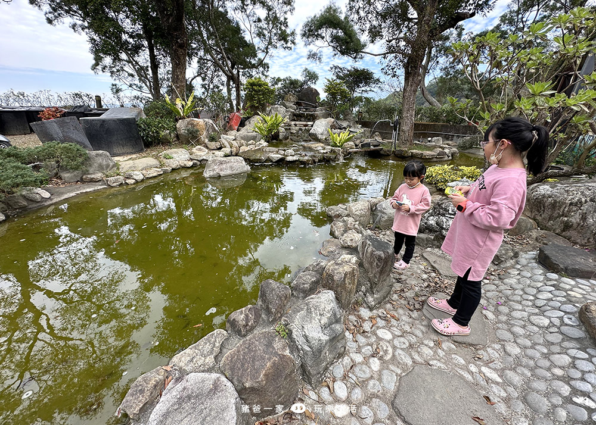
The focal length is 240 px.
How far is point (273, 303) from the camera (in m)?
1.85
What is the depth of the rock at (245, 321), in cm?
178.6
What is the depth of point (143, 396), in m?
1.32
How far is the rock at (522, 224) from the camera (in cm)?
297.5
